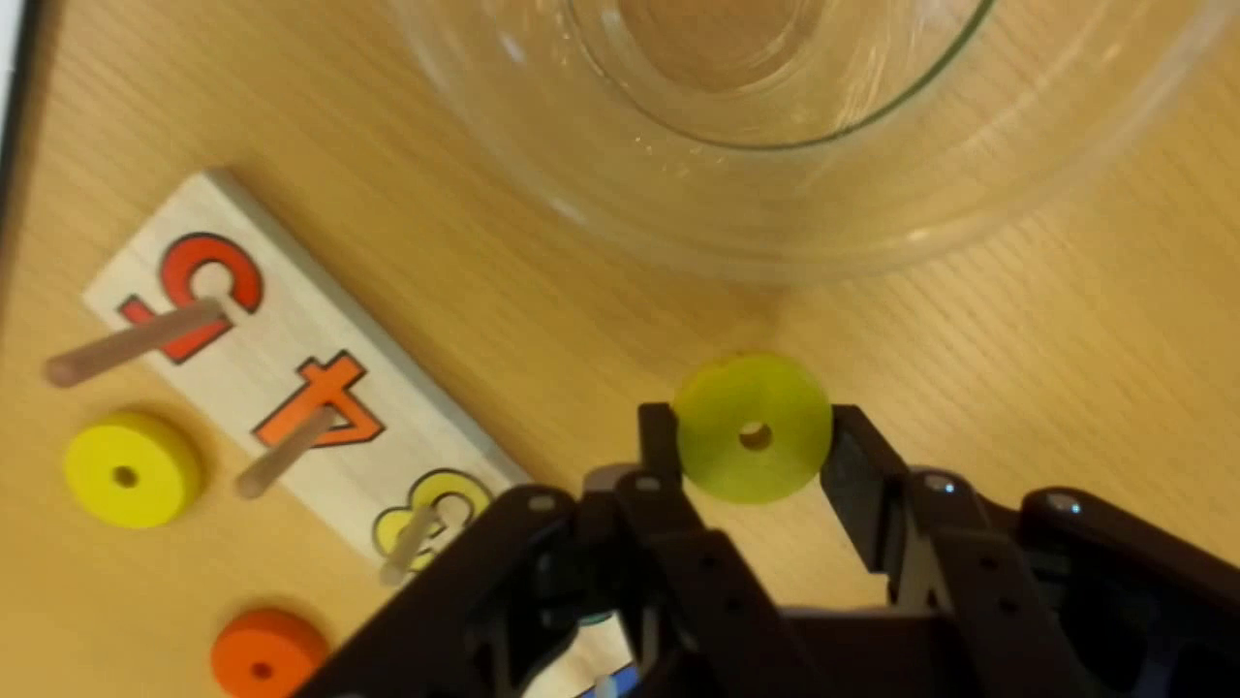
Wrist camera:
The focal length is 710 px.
Prompt: Assess: is the bright yellow disc near (140, 456) too wide for a finger spread of 0.019 m? Yes or no?
Response: yes

Prompt: Taking the bright yellow disc near (140, 456) as the reference point, is the numbered peg board near (397, 443) to the right or to the left in the picture?
Response: right

Prompt: Judging by the image, which way, down or up, should the bright yellow disc near (140, 456) go to reach the orange disc near (266, 641)?
Response: down

Prompt: which way does the orange disc near (266, 641) move in the image to get to the numbered peg board near (397, 443), up or down?
Response: up

